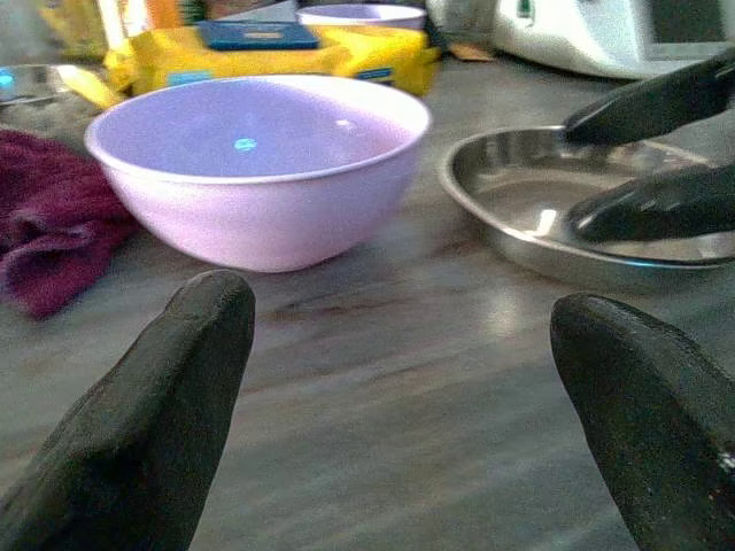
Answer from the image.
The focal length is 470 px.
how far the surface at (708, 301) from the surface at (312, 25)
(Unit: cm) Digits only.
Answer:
35.8
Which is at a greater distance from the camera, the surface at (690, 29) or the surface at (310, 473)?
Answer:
surface at (690, 29)
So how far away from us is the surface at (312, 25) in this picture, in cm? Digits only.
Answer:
39.4
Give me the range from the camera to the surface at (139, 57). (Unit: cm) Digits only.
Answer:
30.4
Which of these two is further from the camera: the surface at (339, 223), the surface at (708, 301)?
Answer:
surface at (708, 301)
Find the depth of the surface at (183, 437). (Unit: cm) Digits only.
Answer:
6.6
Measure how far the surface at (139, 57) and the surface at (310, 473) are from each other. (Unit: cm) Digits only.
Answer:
29.9
